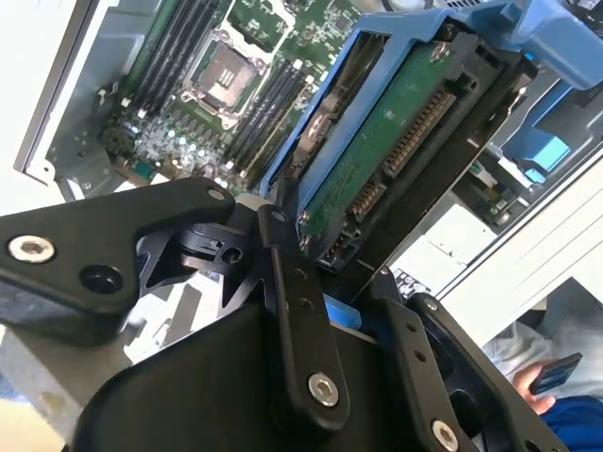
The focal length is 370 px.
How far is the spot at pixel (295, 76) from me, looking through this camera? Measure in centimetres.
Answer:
Its depth is about 43.4 cm.
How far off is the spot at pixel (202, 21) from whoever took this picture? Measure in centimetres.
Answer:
It's 40.7 cm away.
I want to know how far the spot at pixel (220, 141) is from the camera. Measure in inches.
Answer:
Approximately 18.4 in.
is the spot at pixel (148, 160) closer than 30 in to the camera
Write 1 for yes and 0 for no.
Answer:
1
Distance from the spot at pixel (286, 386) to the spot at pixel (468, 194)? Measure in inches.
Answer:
Close to 15.6 in.
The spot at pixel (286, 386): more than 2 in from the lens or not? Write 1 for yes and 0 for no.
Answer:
1
